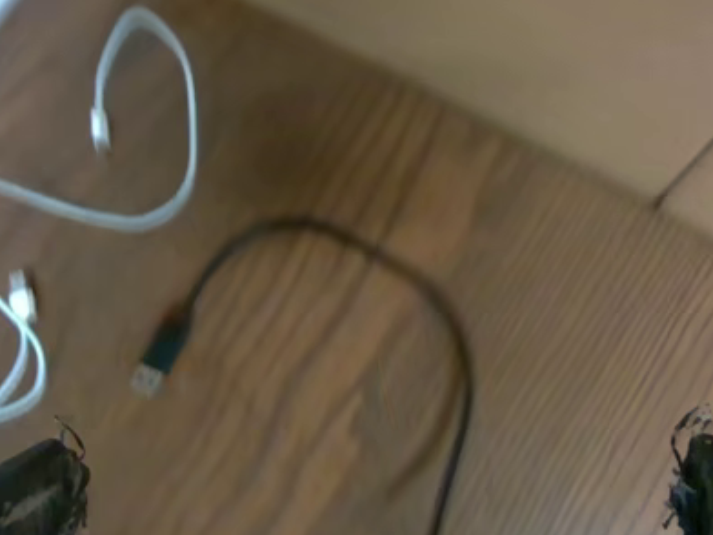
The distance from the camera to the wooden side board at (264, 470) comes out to 29.6 cm.
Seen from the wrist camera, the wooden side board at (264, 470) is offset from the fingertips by 5.5 cm left.
